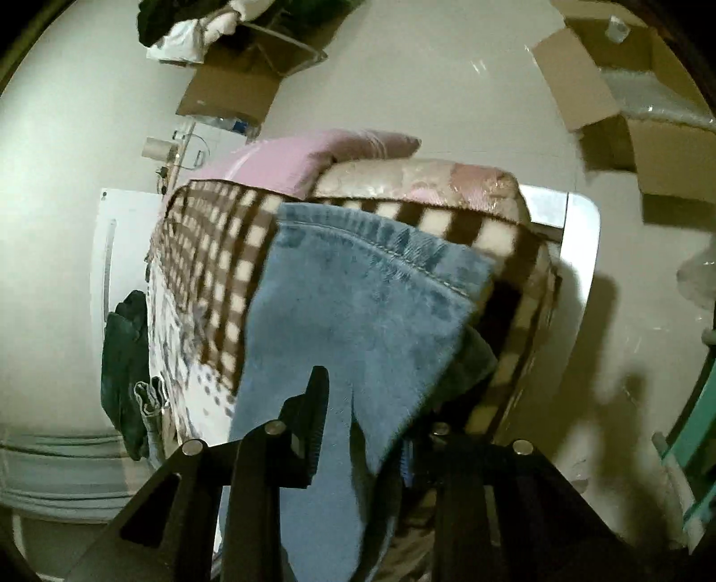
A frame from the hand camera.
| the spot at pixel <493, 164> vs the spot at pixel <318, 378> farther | the spot at pixel <493, 164> |
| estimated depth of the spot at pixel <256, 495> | 2 in |
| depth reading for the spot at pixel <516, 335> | 4 in |
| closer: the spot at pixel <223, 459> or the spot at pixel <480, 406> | the spot at pixel <223, 459> |
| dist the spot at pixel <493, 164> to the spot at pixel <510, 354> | 28 in |
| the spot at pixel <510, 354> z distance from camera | 4 in |
